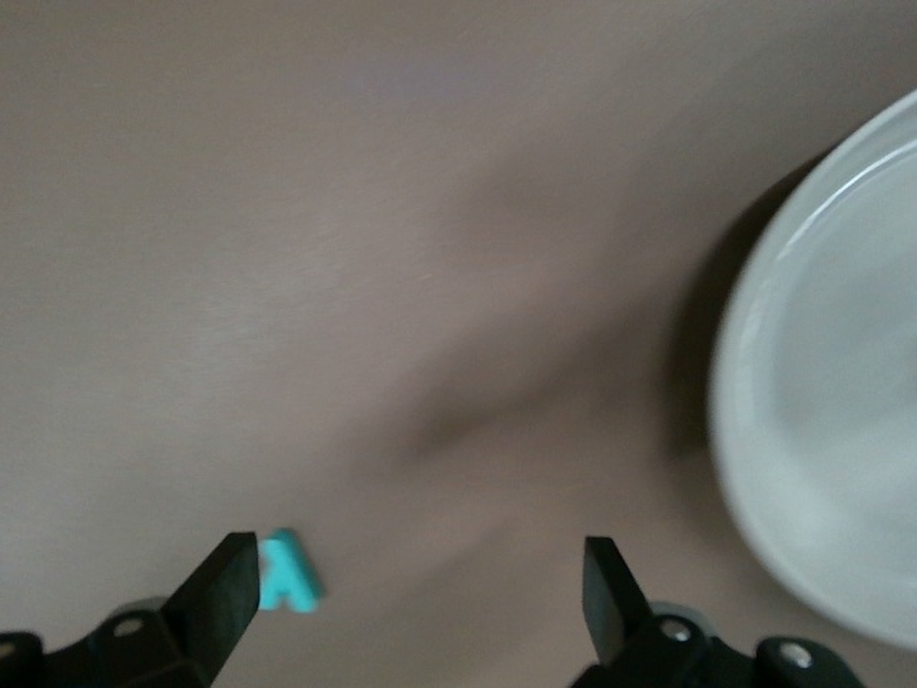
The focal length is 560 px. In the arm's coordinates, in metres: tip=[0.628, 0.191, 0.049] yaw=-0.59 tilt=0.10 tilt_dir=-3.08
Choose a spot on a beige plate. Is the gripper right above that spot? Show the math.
Beige plate: at (846, 432)
Spot straight below the gripper: (444, 475)
Gap right in the picture ≈ 0.146 m
Gap up in the picture ≈ 0.021 m
Picture right, in the arm's axes = (cos(yaw), sin(yaw)) = (cos(-0.59), sin(-0.59)) = (0.831, -0.556)
Picture up, in the arm's axes = (-sin(yaw), cos(yaw)) = (0.556, 0.831)
Move = gap right * picture right + gap up * picture up = 0.146 * (0.831, -0.556) + 0.021 * (0.556, 0.831) = (0.133, -0.064) m
Target = tip + move = (0.628, 0.191) + (0.133, -0.064) = (0.761, 0.127) m
Length of the move = sqrt(0.133^2 + (-0.064)^2) = 0.148 m
Lined up (within 0.02 m)? 0.148 >= 0.02, so no
